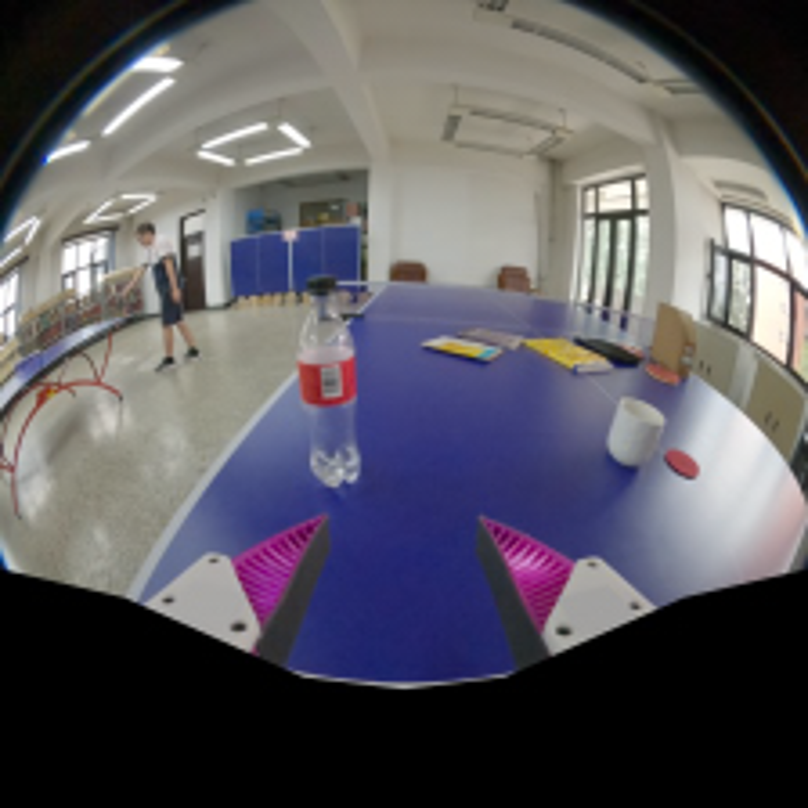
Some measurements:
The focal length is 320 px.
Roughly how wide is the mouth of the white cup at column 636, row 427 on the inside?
80 millimeters
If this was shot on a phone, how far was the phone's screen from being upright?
27°
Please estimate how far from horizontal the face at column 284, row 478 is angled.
0°
